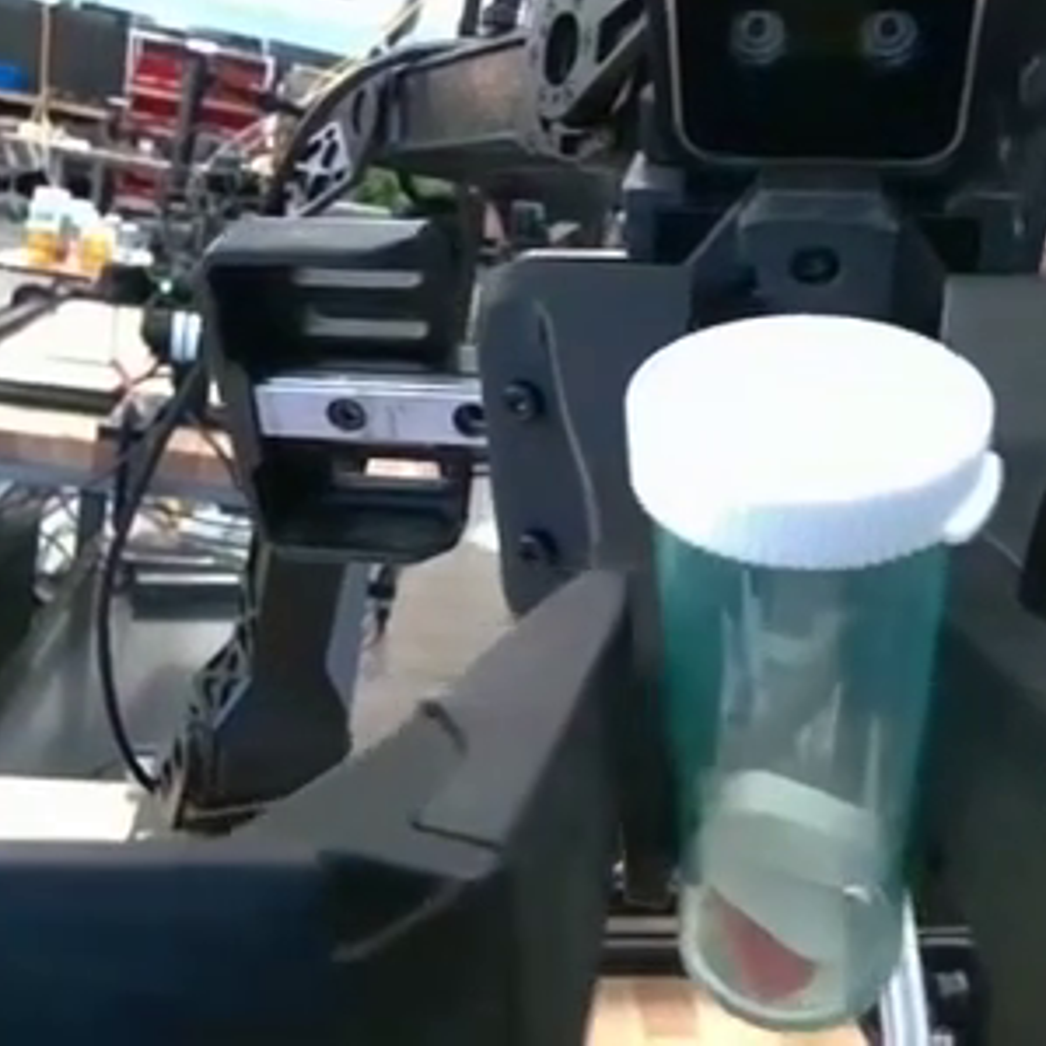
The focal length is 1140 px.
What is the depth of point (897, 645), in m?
0.09
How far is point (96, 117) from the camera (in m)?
5.16
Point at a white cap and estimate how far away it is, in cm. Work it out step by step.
Pixel: (806, 418)
Endpoints: (631, 442), (988, 442)
Size in the image = 988 − 631 = 357 px
True size ≈ 2.6 cm
Depth = focal length × true size / size in the image = 1140 × 2.6 / 357 = 8.3 cm
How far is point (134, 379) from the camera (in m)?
1.75
